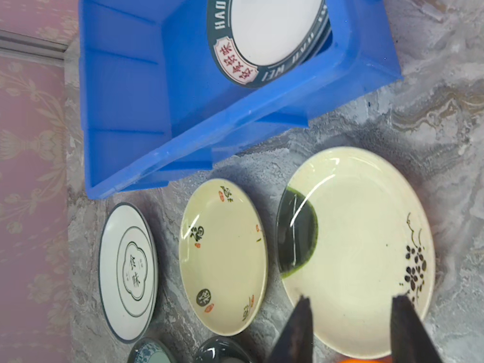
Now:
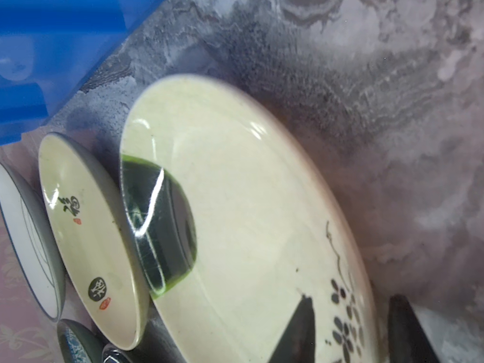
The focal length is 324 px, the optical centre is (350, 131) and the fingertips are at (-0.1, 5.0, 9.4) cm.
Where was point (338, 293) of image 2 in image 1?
[410, 252]
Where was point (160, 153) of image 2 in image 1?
[308, 188]
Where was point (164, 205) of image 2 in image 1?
[298, 220]
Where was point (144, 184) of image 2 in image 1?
[293, 207]
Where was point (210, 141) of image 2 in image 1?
[345, 179]
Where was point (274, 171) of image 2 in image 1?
[382, 192]
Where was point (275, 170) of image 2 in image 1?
[383, 191]
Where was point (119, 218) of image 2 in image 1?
[265, 232]
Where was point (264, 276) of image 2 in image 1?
[362, 253]
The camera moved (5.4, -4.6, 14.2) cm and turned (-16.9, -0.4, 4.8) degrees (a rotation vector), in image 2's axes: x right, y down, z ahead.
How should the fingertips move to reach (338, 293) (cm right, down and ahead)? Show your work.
In image 1: (410, 252)
Lens distortion: small
Without the rotation = (410, 252) rotated by (16.9, 0.4, -4.8) degrees = (414, 146)
Shift in y = 146 - 293 = -147 px
Pixels from centre = 146 - 131 = 15 px
Depth = (focal length * move down - pixels from centre * move ahead) / shift = (324 * (-4.6) - 15 * 14.2) / (-147) = (-1490.4 - 213) / (-147) = -1703.4 / (-147) = 11.6 cm
Right of the camera ~ -0.4 cm
Down from the camera ~ 5.5 cm
From the fingertips = (right, down, depth) - fingertips = (-0.4, 5.5, 11.6) - (-0.1, 5.0, 9.4) = (-0.3, 0.5, 2.2) cm
Would closing now pinch that exact spot? no
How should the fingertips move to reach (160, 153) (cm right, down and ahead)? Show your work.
In image 1: (308, 188)
Lens distortion: small
Without the rotation = (308, 188) rotated by (16.9, 0.4, -4.8) degrees = (312, 95)
Shift in x = 312 - 160 = 152 px
Pixels from centre = 312 - 350 = -38 px
Depth = (focal length * move right - pixels from centre * move ahead) / shift = (324 * 5.4 - (-38) * 14.2) / 152 = (1749.6 - (-539.6)) / 152 = 2289.2 / 152 = 15.1 cm
Right of the camera = (x - centre x) * depth / focal length = (160 - 350) * 15.1 / 324 = -8.9 cm
Down from the camera = (y - centre y) * depth / focal length = (153 - 131) * 15.1 / 324 = 1.0 cm
From the fingertips = (right, down, depth) - fingertips = (-8.9, 1.0, 15.1) - (-0.1, 5.0, 9.4) = (-8.8, -4.0, 5.7) cm
Would closing now pinch that exact spot? no
